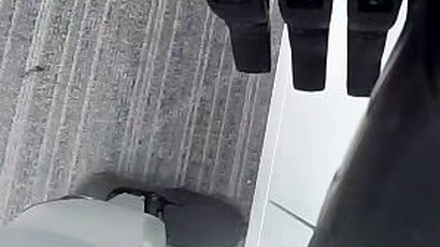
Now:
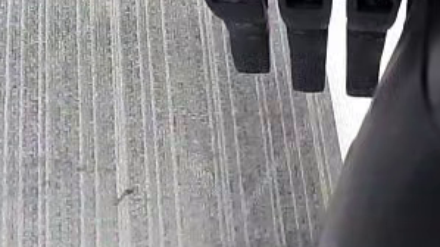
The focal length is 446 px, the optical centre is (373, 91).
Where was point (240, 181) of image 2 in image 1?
[160, 97]
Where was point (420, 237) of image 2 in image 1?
on the gripper
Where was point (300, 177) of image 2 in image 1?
[223, 113]
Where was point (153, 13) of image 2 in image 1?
out of view
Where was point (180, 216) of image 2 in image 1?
[86, 111]
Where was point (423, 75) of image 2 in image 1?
on the gripper
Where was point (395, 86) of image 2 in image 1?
on the gripper
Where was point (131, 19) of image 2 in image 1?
out of view
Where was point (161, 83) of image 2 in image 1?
out of view
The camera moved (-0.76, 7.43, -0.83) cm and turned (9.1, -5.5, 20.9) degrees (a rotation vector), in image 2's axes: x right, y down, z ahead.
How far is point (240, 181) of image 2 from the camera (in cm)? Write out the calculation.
Same point in image 1: (160, 97)
Lens distortion: small
Without the rotation = (160, 97) rotated by (-9.1, 5.5, -20.9) degrees = (233, 233)
Shift in y = 233 − 181 = 52 px
Pixels from centre = 233 − 91 = 142 px
Depth = (focal length × move down − pixels from centre × move ahead) / shift = (446 × 7.43 − 142 × (-0.83)) / 52 = (3313.78 − (-117.86)) / 52 = 3431.64 / 52 = 66.0 cm
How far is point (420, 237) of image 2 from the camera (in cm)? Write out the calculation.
Same point in image 1: it moves with the camera, so can't triangulate
Estimated depth ≈ 7.3 cm
